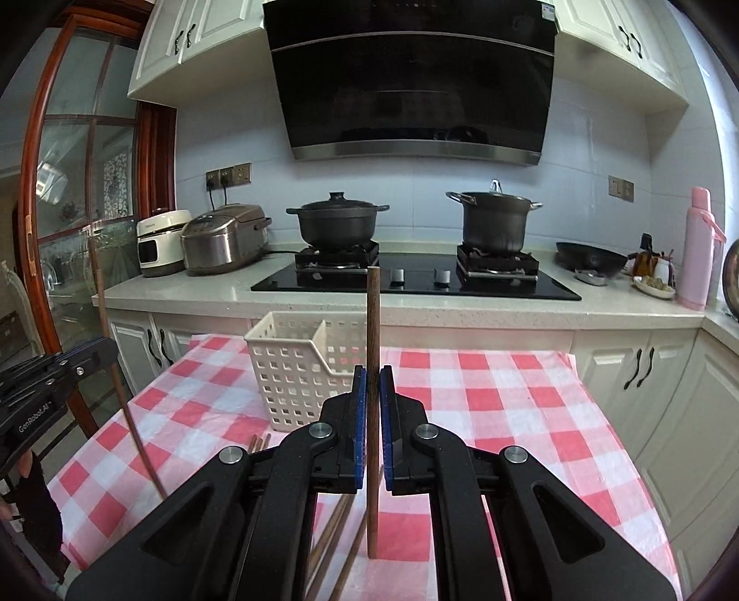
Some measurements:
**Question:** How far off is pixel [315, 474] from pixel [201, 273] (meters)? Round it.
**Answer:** 0.97 m

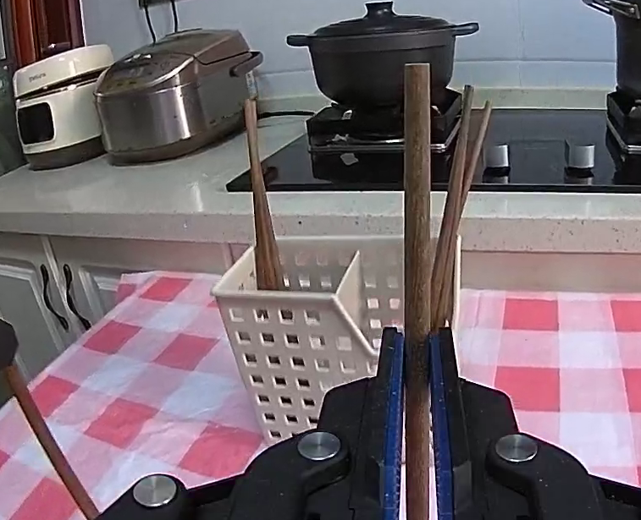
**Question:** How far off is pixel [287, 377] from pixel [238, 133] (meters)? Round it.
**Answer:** 0.79 m

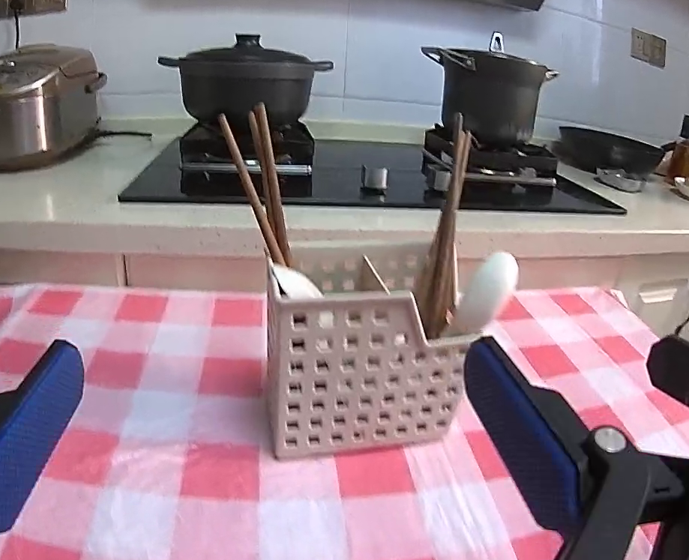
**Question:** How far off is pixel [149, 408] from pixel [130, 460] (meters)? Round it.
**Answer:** 0.06 m

